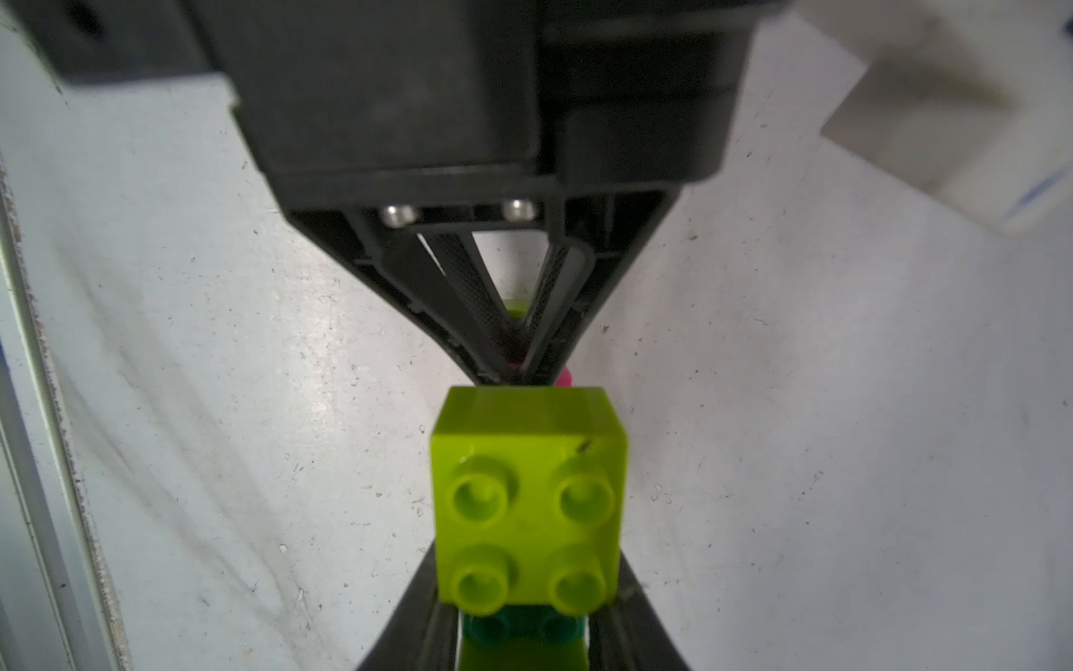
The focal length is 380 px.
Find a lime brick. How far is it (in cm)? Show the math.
Pixel: (527, 445)
Endpoints: (434, 500), (621, 502)
Size in the image = sqrt((621 - 434)^2 + (502 - 500)^2) = 187 px
Physical size: about 3.2 cm
Depth = focal length * physical size / size in the image = 380 * 3.2 / 187 = 6.5 cm
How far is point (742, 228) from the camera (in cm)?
15.8
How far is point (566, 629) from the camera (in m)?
0.074
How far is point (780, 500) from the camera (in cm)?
19.5
